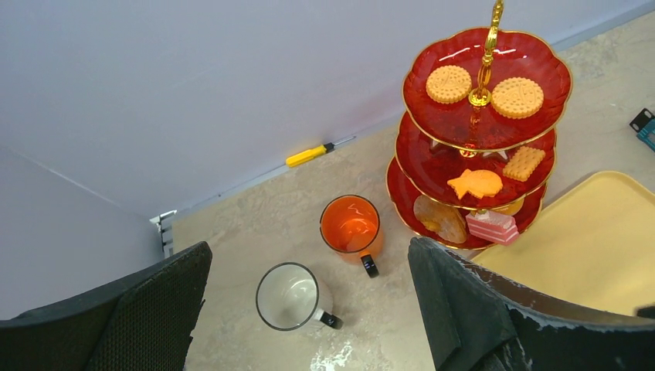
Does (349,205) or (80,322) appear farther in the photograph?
(349,205)

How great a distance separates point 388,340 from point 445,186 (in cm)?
23.5

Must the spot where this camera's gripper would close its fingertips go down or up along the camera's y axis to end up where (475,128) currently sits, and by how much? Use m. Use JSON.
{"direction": "up", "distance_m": 0.087}

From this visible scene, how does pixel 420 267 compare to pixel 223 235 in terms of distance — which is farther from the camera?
pixel 223 235

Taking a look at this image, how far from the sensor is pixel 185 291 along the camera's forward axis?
0.12 meters

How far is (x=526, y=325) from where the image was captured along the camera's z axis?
0.06 metres

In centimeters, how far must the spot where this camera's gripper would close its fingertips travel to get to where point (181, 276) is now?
5.6

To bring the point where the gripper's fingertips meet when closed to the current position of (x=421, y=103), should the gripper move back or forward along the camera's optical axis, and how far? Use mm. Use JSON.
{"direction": "forward", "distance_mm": 211}

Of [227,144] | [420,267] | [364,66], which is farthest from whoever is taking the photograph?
[227,144]

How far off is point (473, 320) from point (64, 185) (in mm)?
633

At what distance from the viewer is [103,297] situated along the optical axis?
82mm

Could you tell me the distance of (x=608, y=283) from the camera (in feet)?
1.45

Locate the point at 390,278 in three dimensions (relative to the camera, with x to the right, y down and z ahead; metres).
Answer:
(0.090, 0.139, 0.514)

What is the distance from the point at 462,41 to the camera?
14.46 inches

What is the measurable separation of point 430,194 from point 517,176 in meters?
0.11

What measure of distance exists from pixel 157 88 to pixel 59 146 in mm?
175

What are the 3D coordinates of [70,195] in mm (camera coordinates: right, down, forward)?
(-416, 11, 522)

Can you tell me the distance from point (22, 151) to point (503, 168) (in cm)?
65.9

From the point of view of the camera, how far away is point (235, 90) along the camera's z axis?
50.6 centimetres

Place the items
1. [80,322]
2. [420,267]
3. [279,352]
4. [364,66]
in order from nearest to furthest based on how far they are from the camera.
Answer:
[80,322], [420,267], [279,352], [364,66]

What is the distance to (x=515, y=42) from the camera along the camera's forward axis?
350mm

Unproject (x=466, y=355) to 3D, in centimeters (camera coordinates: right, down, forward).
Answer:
(3.7, 4.6, 9.1)

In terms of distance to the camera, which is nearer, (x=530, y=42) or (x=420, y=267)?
(x=420, y=267)

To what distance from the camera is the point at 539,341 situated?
0.199ft

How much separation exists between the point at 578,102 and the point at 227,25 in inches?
22.86

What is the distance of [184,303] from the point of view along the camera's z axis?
0.384ft

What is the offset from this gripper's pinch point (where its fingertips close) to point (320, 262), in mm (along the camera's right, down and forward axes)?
(-11, 97, 403)
